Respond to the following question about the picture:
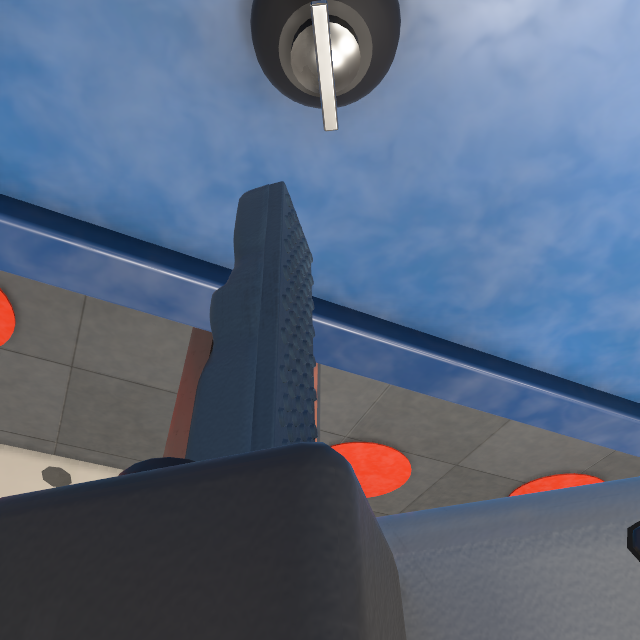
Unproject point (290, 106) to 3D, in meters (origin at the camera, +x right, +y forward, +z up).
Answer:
(-0.017, 0.324, 0.123)

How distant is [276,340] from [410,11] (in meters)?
0.260

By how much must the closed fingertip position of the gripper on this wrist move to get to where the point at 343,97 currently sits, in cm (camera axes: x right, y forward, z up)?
(1.6, 14.8, 8.7)

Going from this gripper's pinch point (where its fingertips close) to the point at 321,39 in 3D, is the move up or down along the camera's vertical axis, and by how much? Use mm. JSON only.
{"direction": "up", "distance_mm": 93}

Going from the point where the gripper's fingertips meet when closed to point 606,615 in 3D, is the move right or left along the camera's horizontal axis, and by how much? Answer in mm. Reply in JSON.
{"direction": "right", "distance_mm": 27}

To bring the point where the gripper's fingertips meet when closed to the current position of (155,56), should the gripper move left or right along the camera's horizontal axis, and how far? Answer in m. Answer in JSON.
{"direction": "left", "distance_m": 0.085}

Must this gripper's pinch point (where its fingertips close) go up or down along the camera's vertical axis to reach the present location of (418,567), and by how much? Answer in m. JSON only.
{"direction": "down", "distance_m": 0.047}

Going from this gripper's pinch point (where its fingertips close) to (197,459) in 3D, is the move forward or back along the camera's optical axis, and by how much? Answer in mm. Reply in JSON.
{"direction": "back", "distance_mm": 56}

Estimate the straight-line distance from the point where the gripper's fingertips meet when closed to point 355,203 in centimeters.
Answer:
24.3

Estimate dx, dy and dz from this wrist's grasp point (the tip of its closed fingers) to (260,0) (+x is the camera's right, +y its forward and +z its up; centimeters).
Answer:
(-2.3, 12.9, 12.5)

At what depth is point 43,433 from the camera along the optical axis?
2140 millimetres

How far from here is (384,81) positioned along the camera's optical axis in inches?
12.34

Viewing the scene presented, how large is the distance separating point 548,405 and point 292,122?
327 millimetres

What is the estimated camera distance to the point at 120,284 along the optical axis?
15.46 inches

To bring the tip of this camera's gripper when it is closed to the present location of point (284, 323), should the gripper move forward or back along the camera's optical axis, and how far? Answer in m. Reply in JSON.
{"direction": "back", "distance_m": 0.036}

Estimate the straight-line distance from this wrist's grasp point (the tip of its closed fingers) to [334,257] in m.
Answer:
0.269

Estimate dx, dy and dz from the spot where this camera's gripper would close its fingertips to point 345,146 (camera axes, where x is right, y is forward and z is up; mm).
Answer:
(20, 207, 81)

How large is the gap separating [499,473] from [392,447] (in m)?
0.498

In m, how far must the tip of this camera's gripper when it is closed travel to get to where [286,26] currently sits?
0.164

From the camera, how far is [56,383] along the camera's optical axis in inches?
75.69
